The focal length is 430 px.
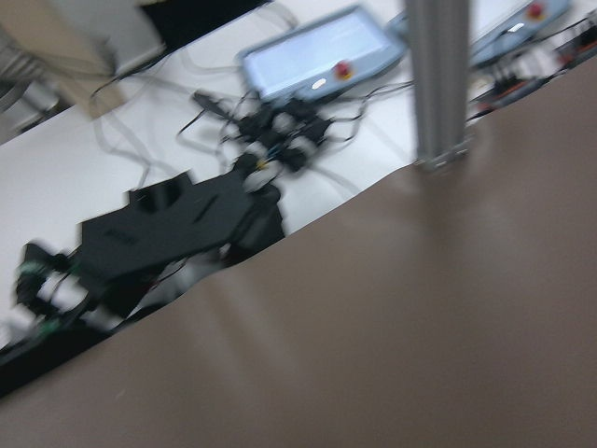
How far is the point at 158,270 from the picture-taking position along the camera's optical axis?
21.61 inches

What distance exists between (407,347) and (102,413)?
0.34 m

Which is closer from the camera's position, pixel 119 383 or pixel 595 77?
pixel 119 383

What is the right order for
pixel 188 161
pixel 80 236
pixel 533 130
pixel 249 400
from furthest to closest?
pixel 188 161, pixel 80 236, pixel 533 130, pixel 249 400

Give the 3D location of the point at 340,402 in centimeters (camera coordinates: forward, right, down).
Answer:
(43.3, 4.2, 17.6)

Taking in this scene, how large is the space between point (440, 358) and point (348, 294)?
0.383ft

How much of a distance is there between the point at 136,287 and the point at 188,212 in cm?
11.9

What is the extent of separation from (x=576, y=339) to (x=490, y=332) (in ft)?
0.25

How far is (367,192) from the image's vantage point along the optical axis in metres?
0.55

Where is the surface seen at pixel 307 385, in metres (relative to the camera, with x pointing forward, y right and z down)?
(0.450, 0.009, 0.164)

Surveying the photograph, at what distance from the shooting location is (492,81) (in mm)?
723

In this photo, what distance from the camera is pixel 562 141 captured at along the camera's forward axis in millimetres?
528

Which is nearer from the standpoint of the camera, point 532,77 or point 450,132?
point 450,132

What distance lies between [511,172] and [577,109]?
0.13 m

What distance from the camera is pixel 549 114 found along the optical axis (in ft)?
1.82

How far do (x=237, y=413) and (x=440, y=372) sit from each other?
21.1cm

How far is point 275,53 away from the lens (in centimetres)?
88.2

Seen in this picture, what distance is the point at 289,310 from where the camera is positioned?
497 mm

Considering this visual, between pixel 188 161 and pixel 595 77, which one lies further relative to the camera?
pixel 188 161

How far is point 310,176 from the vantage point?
728 millimetres

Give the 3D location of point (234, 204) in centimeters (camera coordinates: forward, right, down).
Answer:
(57.2, -8.5, -2.9)

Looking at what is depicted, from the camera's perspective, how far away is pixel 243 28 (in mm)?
1003

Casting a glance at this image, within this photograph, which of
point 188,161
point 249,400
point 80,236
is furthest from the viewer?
point 188,161
